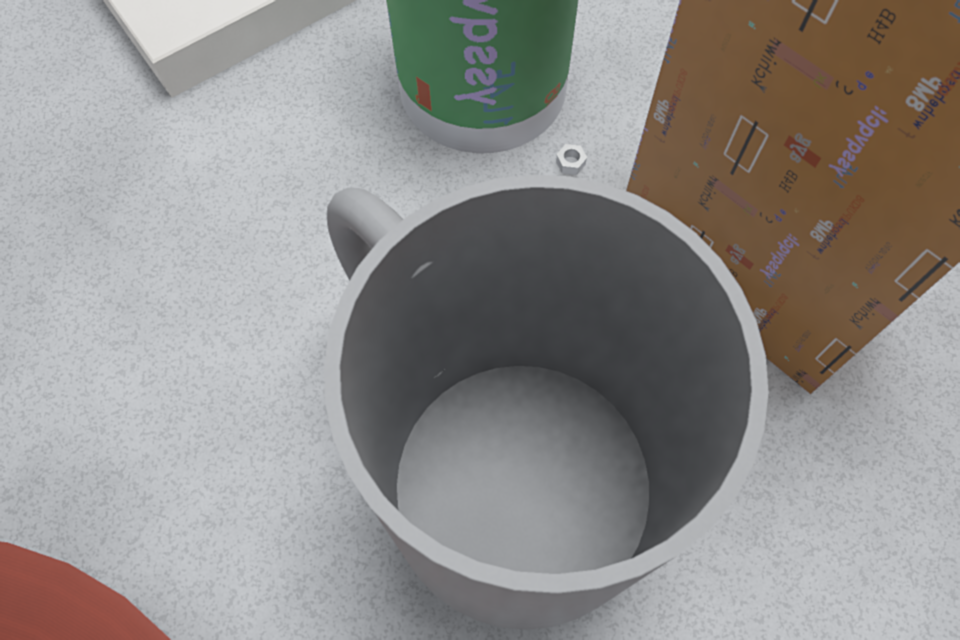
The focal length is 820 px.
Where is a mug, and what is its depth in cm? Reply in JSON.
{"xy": [539, 389], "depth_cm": 26.4}
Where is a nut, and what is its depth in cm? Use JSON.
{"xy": [574, 153], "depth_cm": 30.2}
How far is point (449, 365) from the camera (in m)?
0.25
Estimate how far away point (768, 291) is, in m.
0.24
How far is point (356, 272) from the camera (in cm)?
16.2
